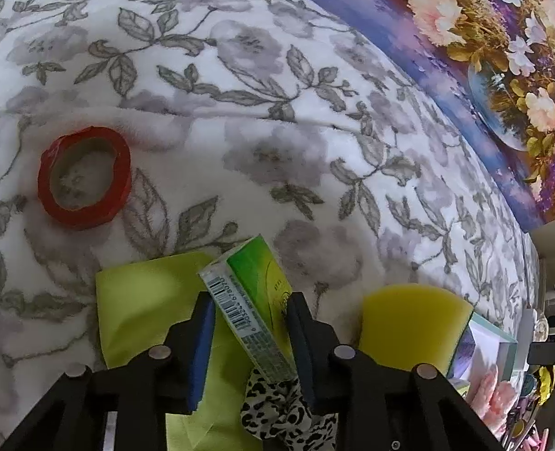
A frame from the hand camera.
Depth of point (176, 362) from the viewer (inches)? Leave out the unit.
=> 2.9
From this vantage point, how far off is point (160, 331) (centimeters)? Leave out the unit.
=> 12.2
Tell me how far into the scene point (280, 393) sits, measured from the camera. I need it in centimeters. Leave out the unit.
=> 12.1
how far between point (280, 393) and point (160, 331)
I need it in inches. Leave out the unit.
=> 2.7
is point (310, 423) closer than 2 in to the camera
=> No
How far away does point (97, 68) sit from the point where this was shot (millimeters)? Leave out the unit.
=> 144
